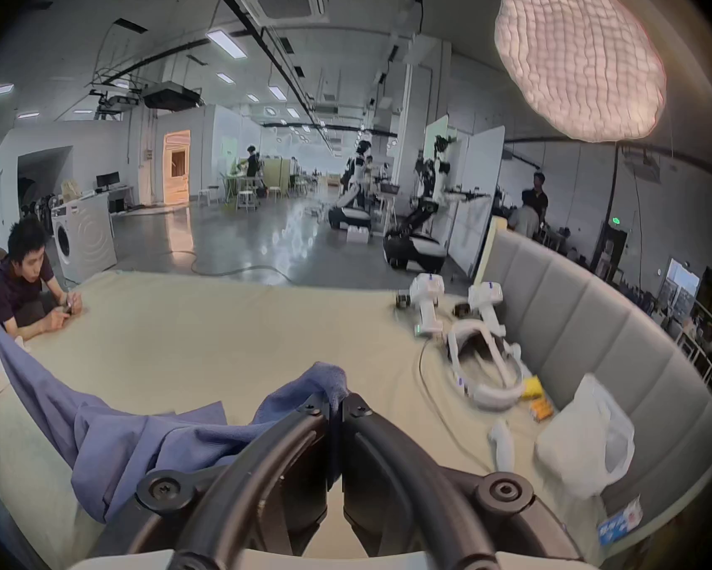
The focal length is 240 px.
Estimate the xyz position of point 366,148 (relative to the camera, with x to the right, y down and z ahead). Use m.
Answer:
(0.187, -2.172, 3.390)

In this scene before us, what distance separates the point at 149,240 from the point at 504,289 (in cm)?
412.3

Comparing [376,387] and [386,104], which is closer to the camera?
[376,387]

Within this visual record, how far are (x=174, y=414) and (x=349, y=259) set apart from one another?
246.5 cm

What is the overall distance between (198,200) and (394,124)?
5.680 meters

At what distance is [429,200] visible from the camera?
7.680ft

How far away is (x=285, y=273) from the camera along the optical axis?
217.6 cm

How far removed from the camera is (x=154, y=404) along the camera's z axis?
0.337 metres

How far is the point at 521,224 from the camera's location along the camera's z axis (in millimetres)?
2486

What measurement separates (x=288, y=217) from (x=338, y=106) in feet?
13.819

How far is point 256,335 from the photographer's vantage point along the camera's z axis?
0.623 metres

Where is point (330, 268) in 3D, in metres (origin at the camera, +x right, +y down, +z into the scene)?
(-0.263, -0.167, 2.409)

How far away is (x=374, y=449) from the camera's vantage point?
0.219ft

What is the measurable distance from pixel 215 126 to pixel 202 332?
688.4 cm

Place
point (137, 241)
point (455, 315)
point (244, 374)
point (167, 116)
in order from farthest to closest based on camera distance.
1. point (167, 116)
2. point (137, 241)
3. point (455, 315)
4. point (244, 374)

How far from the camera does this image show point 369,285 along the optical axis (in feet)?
7.113

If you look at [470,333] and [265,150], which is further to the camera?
[265,150]

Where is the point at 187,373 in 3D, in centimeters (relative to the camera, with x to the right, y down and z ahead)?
(-39.5, 20.8, 44.2)

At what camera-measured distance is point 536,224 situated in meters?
2.454

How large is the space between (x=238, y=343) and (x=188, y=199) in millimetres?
7042

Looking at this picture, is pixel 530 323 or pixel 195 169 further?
pixel 195 169

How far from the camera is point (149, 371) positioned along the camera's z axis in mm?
406

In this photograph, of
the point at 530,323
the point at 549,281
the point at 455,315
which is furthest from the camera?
the point at 455,315
